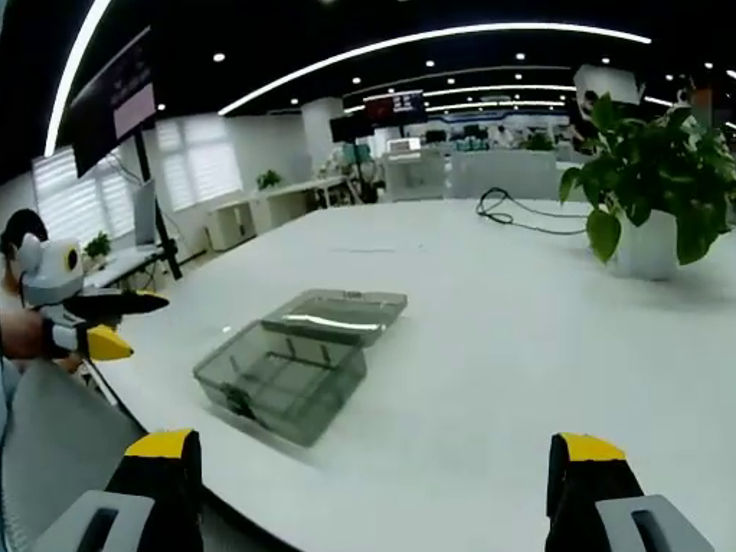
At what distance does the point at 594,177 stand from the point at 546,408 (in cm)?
41.5

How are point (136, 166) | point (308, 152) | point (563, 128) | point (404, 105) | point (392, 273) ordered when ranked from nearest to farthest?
1. point (392, 273)
2. point (404, 105)
3. point (136, 166)
4. point (563, 128)
5. point (308, 152)

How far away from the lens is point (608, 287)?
36.7 cm

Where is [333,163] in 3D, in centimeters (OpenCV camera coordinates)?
(-49.6, -161.2, 415.1)

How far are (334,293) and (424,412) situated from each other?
0.785 feet

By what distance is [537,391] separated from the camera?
0.24 metres

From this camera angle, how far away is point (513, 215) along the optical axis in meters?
0.81

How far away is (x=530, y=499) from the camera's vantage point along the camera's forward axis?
145 mm

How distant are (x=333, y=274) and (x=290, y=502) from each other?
1.498 ft

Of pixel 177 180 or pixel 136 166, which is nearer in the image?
pixel 136 166

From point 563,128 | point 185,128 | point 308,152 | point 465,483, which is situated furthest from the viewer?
point 308,152

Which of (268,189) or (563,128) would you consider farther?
(563,128)

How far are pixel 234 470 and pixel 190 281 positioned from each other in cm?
71.1

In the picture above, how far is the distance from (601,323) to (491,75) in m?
6.18

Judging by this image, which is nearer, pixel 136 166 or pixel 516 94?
pixel 136 166

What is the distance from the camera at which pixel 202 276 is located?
0.81 meters

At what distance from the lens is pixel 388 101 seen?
253.0 centimetres

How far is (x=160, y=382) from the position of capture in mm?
347

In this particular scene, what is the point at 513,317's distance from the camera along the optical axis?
0.35 m

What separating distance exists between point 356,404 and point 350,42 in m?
4.70

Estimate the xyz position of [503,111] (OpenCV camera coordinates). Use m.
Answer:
(2.679, -3.379, 5.097)

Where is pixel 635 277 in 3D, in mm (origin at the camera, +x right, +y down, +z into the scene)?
(457, -9, 373)

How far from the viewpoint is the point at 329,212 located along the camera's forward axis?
1323 mm
